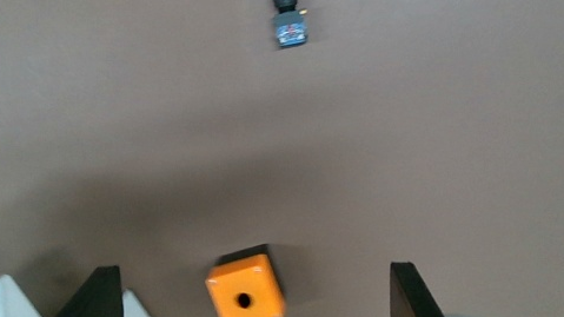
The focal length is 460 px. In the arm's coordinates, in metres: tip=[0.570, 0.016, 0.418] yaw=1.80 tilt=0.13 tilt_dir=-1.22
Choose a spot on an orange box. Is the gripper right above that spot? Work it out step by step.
Orange box: pixel (243, 285)
Where the gripper would land: (316, 108)
Error right in the image ~ -0.088 m
Error up in the image ~ -0.211 m
Image right, in the arm's axes = (cos(yaw), sin(yaw)) = (cos(1.80), sin(1.80)) = (-0.227, 0.974)
Image up, in the arm's axes = (-sin(yaw), cos(yaw)) = (-0.974, -0.227)
Move = error right * image right + error up * image up = -0.088 * (-0.227, 0.974) + (-0.211) * (-0.974, -0.227) = (0.225, -0.038) m
New position = tip + move = (0.570, 0.016) + (0.225, -0.038) = (0.795, -0.022) m
Distance to move = sqrt(0.225**2 + (-0.038)**2) = 0.228 m
Lined up (within 0.02 m)? 0.228 >= 0.02, so no
